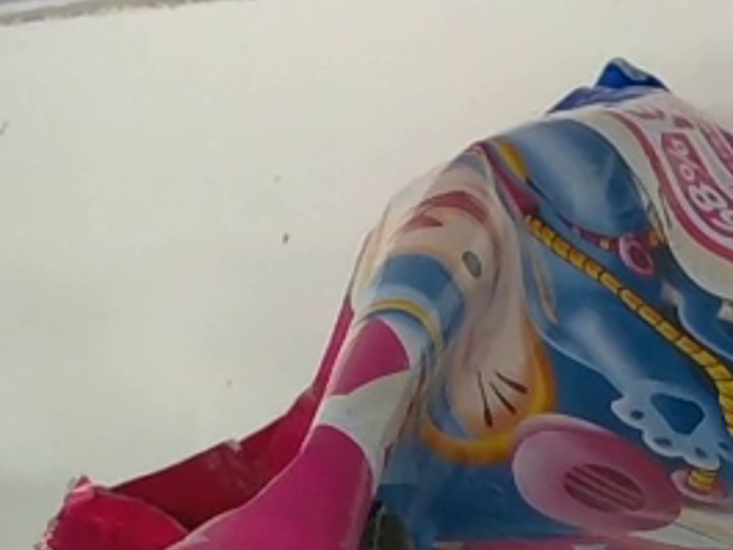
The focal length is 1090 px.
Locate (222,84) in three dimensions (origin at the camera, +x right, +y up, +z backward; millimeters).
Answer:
(-77, 101, -603)

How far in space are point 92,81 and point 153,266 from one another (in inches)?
5.24

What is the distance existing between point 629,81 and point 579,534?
0.318 meters

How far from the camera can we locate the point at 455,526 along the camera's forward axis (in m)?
0.172

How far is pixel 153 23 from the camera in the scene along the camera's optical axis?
64.4 cm

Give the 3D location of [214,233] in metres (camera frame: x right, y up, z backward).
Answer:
(-0.079, 0.021, -0.579)

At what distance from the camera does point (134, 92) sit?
2.089 feet

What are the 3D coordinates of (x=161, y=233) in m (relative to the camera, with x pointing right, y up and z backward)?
(-0.110, 0.021, -0.597)

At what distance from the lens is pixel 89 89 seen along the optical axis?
0.656m

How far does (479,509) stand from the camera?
178 mm

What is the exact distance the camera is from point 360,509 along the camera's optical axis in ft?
0.423

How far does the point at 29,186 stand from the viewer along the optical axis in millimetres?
661

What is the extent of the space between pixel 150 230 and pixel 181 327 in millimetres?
63

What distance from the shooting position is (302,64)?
579mm

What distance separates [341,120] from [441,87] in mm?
55

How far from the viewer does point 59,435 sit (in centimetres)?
59.6
